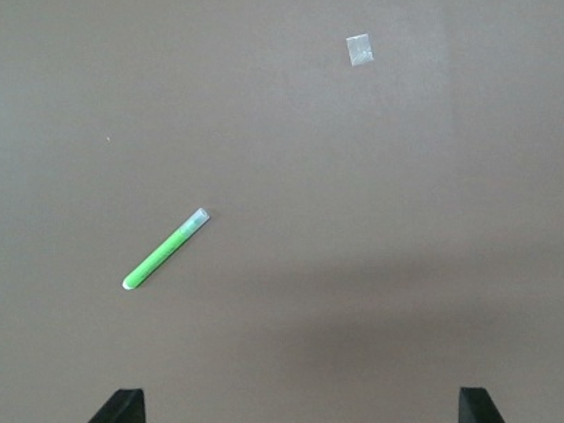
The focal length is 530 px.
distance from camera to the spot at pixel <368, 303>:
0.595 m
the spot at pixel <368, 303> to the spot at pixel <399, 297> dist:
0.034 m
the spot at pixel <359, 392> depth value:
0.610 m
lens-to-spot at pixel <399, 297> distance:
0.587 m
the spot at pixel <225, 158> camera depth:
0.607 m
